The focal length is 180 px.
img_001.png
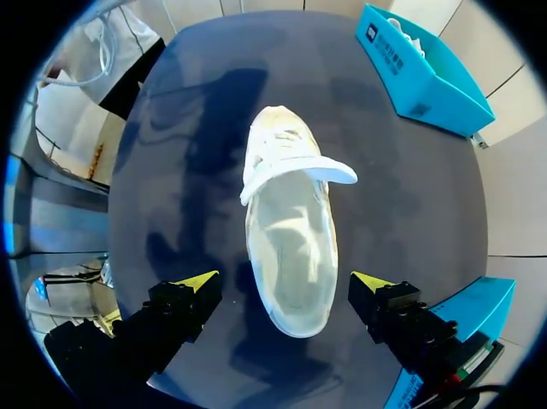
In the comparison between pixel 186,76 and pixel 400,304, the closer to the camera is pixel 400,304.
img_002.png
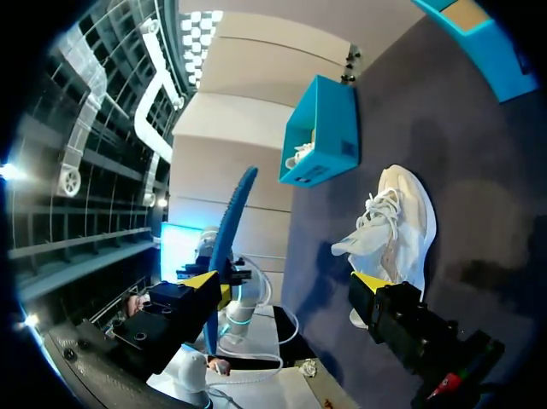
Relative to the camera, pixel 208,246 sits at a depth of 35.1 centimeters.
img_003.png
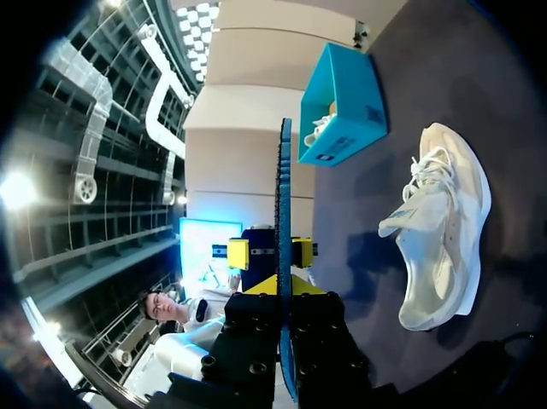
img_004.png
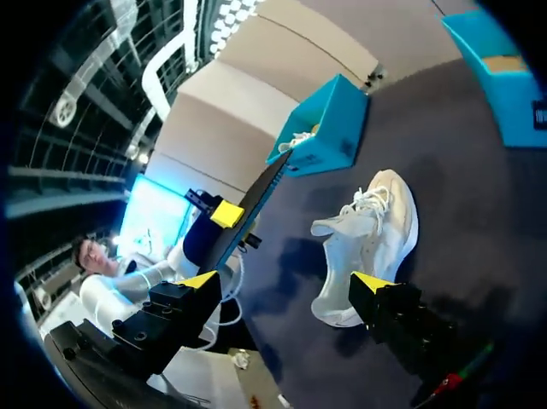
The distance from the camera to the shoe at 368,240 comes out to 21.2 centimeters.
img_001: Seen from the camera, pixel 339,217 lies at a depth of 25.9 centimeters.
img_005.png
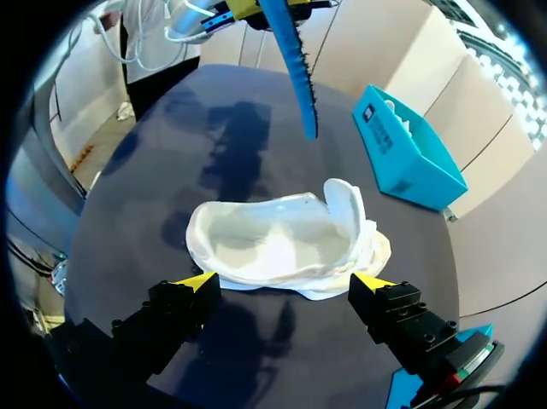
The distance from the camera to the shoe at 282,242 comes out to 23.0 centimeters.
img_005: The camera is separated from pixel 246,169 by 31.8 centimeters.
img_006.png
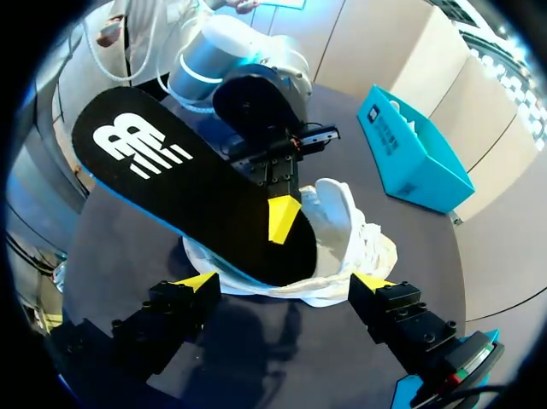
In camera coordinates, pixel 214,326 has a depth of 18.0 centimeters.
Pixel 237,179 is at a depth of 12.3 centimeters.
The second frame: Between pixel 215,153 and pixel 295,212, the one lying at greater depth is pixel 215,153.
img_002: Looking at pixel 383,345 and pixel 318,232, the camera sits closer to pixel 383,345.
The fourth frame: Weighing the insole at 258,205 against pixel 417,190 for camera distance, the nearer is the insole at 258,205.
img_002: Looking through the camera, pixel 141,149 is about 464.2 centimeters away.
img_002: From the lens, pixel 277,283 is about 204.5 centimeters away.
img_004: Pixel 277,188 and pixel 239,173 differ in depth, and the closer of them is pixel 277,188.
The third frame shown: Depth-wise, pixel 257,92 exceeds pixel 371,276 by 132.6 centimeters.
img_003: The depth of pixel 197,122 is 146.8 centimeters.
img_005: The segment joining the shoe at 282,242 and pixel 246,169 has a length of 16.0 centimeters.
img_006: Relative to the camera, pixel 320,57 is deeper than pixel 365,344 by 100.2 centimeters.
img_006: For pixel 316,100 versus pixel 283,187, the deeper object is pixel 316,100.
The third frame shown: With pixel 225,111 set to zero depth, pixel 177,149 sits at 392.0 centimeters.
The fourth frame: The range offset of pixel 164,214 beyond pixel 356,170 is 100.4 centimeters.
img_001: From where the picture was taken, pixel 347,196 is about 26.3 centimeters away.
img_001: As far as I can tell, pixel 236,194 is 26.2 centimeters from the camera.
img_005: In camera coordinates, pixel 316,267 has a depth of 14.1 centimeters.
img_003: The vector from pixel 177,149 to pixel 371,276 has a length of 698.8 centimeters.
